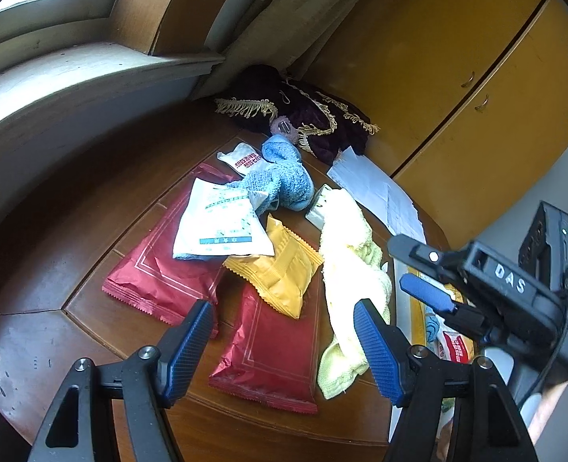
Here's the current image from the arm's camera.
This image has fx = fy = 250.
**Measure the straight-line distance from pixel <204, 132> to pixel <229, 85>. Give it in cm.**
~13.4 centimetres.

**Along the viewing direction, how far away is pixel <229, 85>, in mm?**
~369 millimetres.

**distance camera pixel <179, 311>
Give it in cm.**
~14.3 centimetres.

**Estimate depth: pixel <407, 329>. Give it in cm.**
~25.2 centimetres.

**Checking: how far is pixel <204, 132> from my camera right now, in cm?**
~30.8 centimetres.

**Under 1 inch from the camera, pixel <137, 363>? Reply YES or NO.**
NO.

